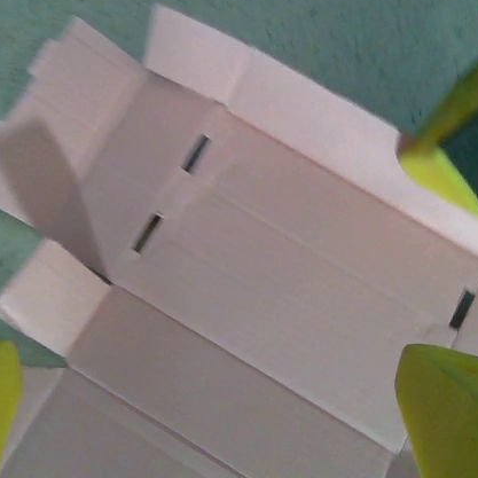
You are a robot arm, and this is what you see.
[request] Would you say the paper box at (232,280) is less than 7 centimeters from the gripper's fingertips?
[a] Yes
[b] No
[reply] b
